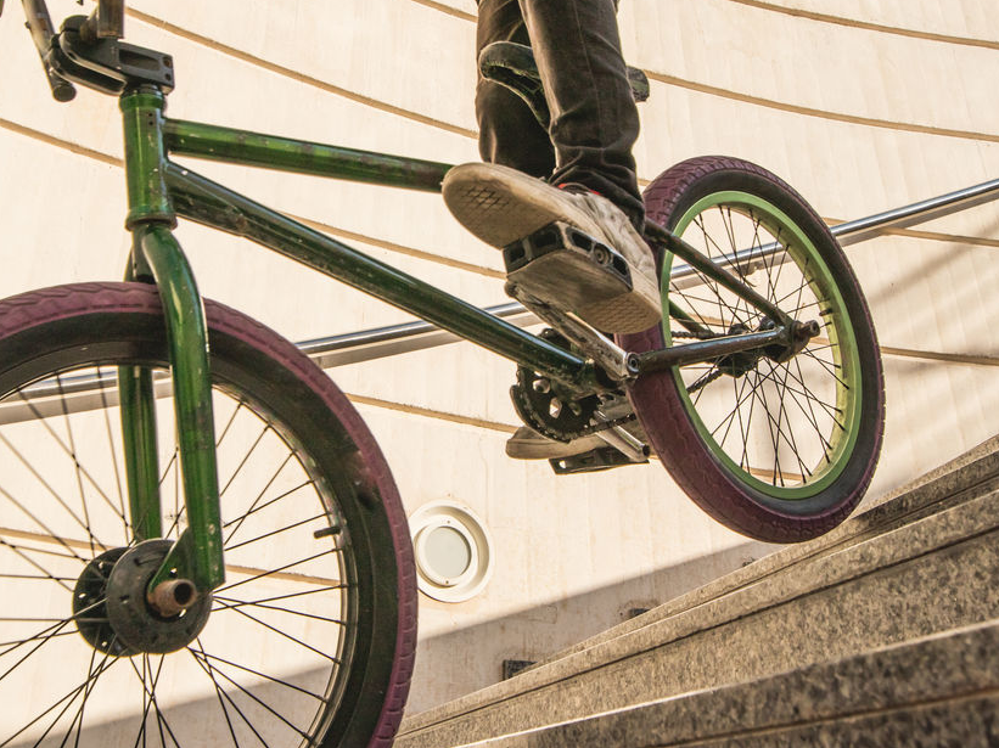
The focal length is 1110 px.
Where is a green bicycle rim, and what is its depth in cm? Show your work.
Pixel: (832, 333)
Opposite edges: (755, 196), (817, 493)
Apparent span = √((817 − 755)² + (493 − 196)²) = 303 px
Physical span ≈ 44.0 cm
Distance from the camera = focal length × physical span / apparent span = 1110 × 44.0 / 303 = 161.2 cm
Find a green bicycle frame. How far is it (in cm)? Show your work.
Pixel: (321, 256)
Opposite edges: (129, 274), (789, 316)
Apparent span = √((789 − 129)² + (316 − 274)²) = 661 px
Physical span ≈ 58.3 cm
Distance from the camera = focal length × physical span / apparent span = 1110 × 58.3 / 661 = 97.9 cm
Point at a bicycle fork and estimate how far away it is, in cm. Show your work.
Pixel: (184, 366)
Opposite edges: (142, 85), (189, 605)
Apparent span = √((189 − 142)² + (605 − 85)²) = 522 px
Physical span ≈ 42.3 cm
Distance from the camera = focal length × physical span / apparent span = 1110 × 42.3 / 522 = 89.9 cm
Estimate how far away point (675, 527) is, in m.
2.11
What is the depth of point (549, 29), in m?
1.07
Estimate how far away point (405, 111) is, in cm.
227.4
